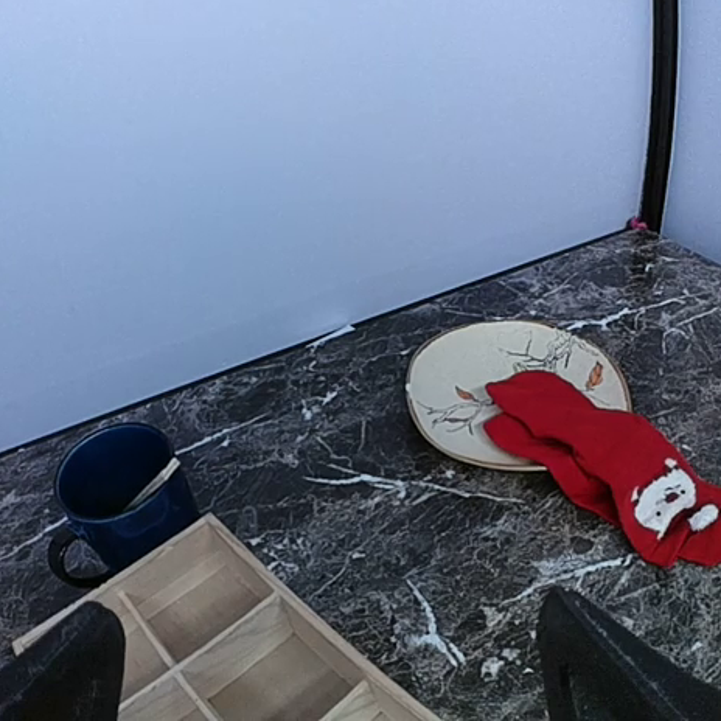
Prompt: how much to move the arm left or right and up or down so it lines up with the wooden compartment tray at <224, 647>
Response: 2.2 inches left; 6.8 inches down

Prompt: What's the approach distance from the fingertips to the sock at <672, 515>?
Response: 6.7 inches

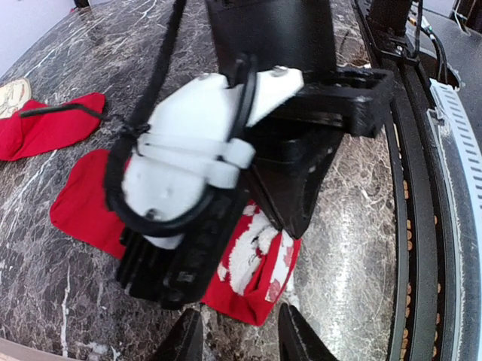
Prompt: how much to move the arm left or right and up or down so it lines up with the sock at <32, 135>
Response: 9.8 inches left; 1.4 inches up

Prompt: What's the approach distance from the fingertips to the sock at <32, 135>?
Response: 7.3 inches

